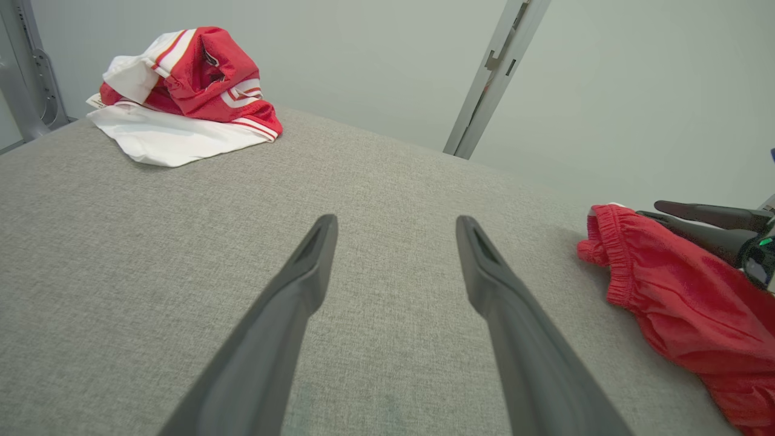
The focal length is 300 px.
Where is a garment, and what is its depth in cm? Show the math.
Position in the image: (189, 80)
Edges: (92, 119), (258, 77)
Apparent span = √((258 − 92)² + (119 − 77)²) = 171 px
True span ≈ 16.9 cm
Depth = focal length × true span / apparent span = 300 × 16.9 / 171 = 29.6 cm
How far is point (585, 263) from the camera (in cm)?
30.7
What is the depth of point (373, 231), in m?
0.26
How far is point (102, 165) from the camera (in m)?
0.23
